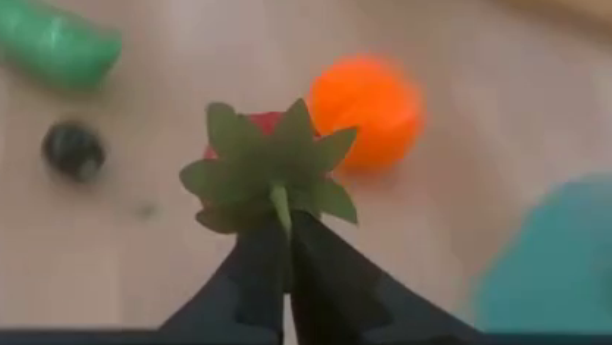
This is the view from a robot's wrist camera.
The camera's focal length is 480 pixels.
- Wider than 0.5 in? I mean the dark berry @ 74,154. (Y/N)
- Y
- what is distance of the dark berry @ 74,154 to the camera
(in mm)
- ~191 mm
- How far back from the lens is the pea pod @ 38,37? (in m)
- ~0.21 m
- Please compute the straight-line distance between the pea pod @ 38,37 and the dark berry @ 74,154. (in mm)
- ~61 mm
